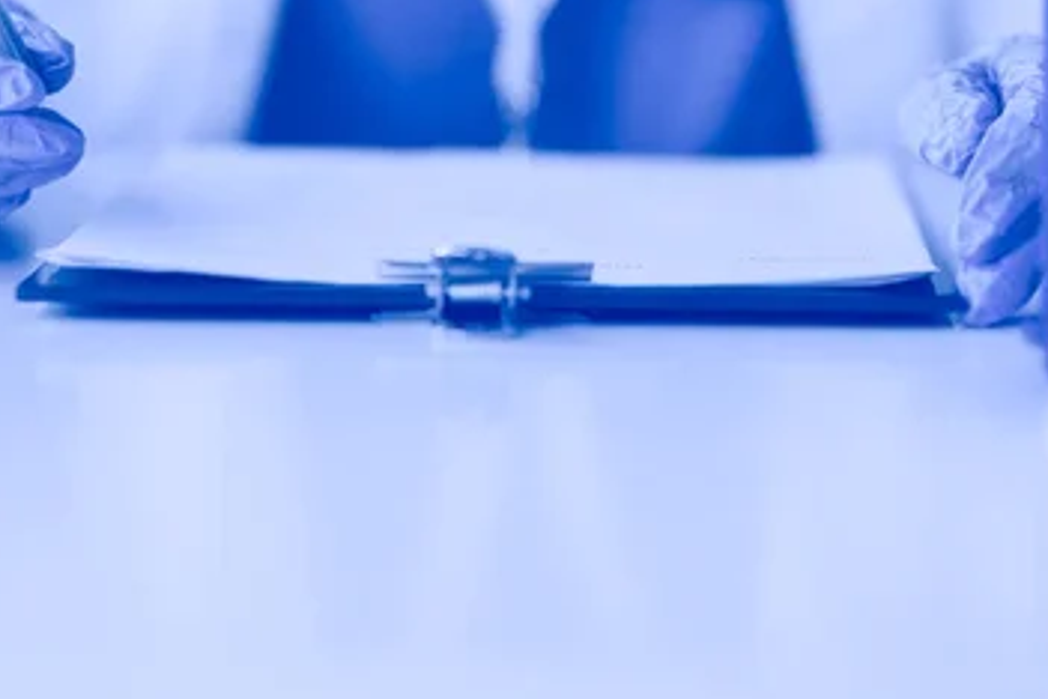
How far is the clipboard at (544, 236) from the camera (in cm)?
95.6
